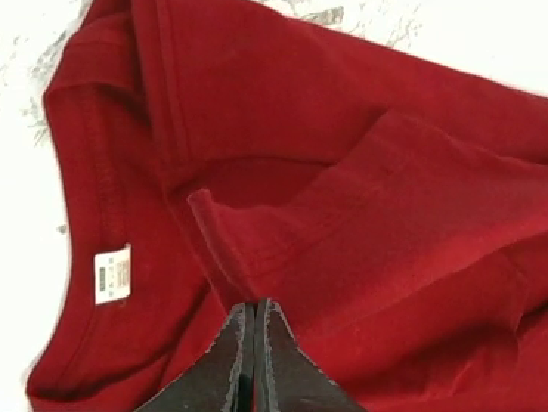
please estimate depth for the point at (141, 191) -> 282mm.
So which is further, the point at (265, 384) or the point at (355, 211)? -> The point at (355, 211).
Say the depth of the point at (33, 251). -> 270mm.
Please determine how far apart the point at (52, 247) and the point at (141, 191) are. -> 50mm.
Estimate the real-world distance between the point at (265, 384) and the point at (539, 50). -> 343mm.
